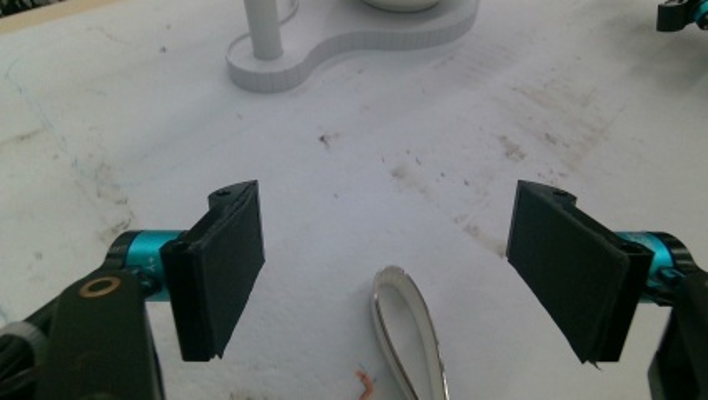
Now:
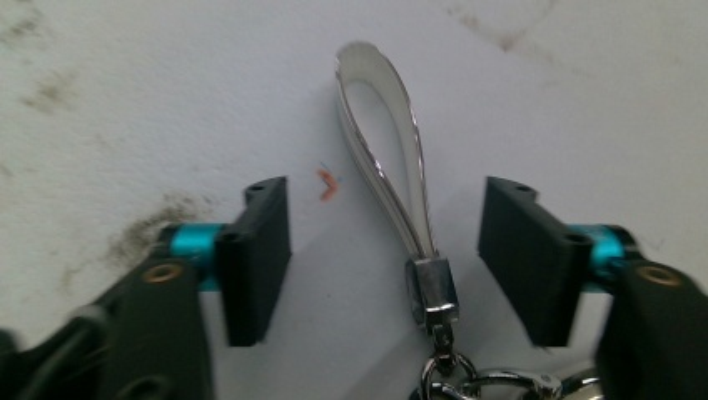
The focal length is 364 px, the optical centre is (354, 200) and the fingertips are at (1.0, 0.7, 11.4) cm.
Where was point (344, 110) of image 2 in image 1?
[375, 313]
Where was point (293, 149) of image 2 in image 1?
[335, 350]
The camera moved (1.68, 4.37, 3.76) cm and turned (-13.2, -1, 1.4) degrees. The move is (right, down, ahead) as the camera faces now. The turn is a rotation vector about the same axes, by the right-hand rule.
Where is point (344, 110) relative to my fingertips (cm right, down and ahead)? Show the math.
Match in image 1: (375, 313)
Lens distortion: small
Without the rotation = (375, 313) rotated by (13.2, 1, -1.4) degrees = (382, 225)
Disparity in y = 225 - 110 = 115 px
Pixels from centre = 225 - 200 = 25 px
Depth = (focal length × move down - pixels from centre × move ahead) / disparity = (364 × 4.37 - 25 × 3.76) / 115 = (1590.68 - 94) / 115 = 1496.68 / 115 = 13.0 cm
Right of the camera = (x - centre x) × depth / focal length = (344 - 354) × 13.0 / 364 = -0.4 cm
Down from the camera = (y - centre y) × depth / focal length = (110 - 200) × 13.0 / 364 = -3.2 cm
Offset = (right, down, depth) - fingertips = (-0.4, -3.2, 13.0) - (1.0, 0.7, 11.4) = (-1.4, -3.9, 1.6) cm
Is that point where the fingertips would close? no
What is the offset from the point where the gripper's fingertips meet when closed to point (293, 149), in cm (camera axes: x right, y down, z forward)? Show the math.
Match in image 1: (335, 350)
Lens distortion: small
Without the rotation = (335, 350) rotated by (13.2, 1, -1.4) degrees = (345, 259)
Disparity in y = 259 - 149 = 110 px
Pixels from centre = 259 - 200 = 59 px
Depth = (focal length × move down - pixels from centre × move ahead) / disparity = (364 × 4.37 - 59 × 3.76) / 110 = (1590.68 - 221.84) / 110 = 1368.84 / 110 = 12.4 cm
Right of the camera = (x - centre x) × depth / focal length = (293 - 354) × 12.4 / 364 = -2.1 cm
Down from the camera = (y - centre y) × depth / focal length = (149 - 200) × 12.4 / 364 = -1.7 cm
Offset = (right, down, depth) - fingertips = (-2.1, -1.7, 12.4) - (1.0, 0.7, 11.4) = (-3.1, -2.4, 1.0) cm
Is that point where the fingertips would close? no
